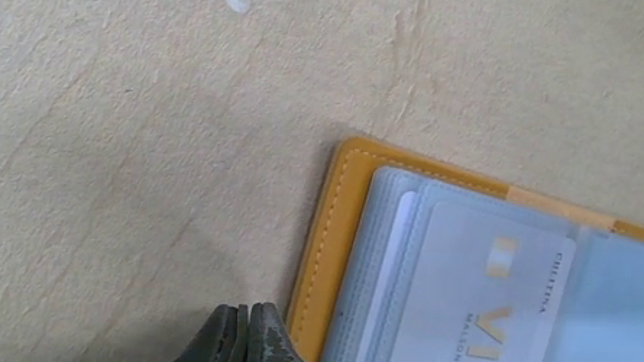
**which direction should the gripper slide sideways so it gets farther from the pale credit card?**
Left

**Along the gripper's pointing axis, does a displacement of 2 inches bring the fingertips beyond the plane level with the pale credit card? Answer yes or no.**
Yes

